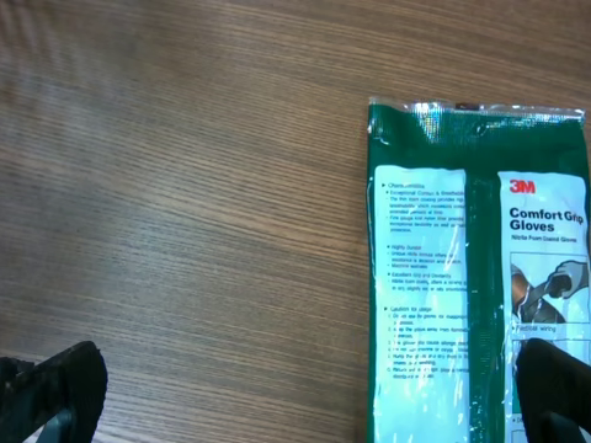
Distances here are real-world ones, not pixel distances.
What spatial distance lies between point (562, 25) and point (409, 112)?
0.122 m

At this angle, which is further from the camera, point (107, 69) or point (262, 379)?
point (107, 69)

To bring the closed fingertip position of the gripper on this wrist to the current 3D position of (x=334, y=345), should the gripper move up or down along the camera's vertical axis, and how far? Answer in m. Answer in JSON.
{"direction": "down", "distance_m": 0.036}

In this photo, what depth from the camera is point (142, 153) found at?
24.1cm

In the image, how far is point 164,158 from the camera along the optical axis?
0.790 feet

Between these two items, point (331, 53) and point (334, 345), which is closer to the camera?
point (334, 345)

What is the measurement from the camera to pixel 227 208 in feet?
0.777

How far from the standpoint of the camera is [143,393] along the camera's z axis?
0.734 ft

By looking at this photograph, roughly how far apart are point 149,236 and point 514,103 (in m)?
0.238

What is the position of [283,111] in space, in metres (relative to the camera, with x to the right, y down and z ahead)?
(-0.007, -0.067, 0.245)

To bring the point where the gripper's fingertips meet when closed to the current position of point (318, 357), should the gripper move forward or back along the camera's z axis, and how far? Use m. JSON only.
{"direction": "forward", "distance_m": 0.131}

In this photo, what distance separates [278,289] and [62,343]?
124 millimetres

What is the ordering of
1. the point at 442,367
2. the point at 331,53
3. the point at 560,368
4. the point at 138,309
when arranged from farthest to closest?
1. the point at 331,53
2. the point at 138,309
3. the point at 442,367
4. the point at 560,368

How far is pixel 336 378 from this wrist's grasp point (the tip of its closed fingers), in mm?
142

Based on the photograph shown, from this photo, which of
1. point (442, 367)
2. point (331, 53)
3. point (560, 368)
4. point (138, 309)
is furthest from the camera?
point (331, 53)

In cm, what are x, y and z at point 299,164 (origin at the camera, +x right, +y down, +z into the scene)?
(0.3, -3.4, 24.0)

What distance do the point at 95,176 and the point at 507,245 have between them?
0.241m

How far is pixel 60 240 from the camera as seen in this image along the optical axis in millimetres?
234

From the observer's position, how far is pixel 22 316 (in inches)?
9.01

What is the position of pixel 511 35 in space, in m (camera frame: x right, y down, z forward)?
(0.140, -0.121, 0.251)

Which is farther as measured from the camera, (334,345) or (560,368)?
(334,345)

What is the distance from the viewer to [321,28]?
0.252 meters

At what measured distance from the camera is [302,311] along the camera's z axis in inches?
9.02

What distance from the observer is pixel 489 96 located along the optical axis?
24.6 centimetres

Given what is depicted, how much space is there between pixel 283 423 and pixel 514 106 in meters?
0.236

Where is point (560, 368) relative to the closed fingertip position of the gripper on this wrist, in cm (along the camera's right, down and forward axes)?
(4.9, -0.5, -1.9)

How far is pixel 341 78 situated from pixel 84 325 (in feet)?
0.687
